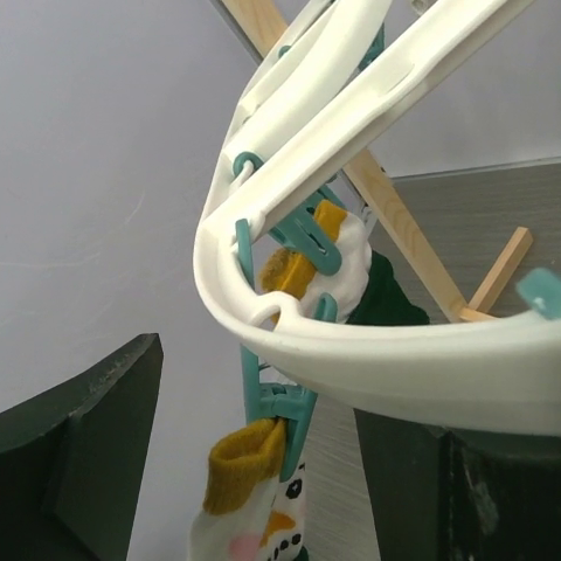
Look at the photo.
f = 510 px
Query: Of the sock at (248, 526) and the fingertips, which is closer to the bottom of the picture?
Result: the sock at (248, 526)
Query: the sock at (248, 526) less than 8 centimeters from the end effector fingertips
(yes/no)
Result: yes
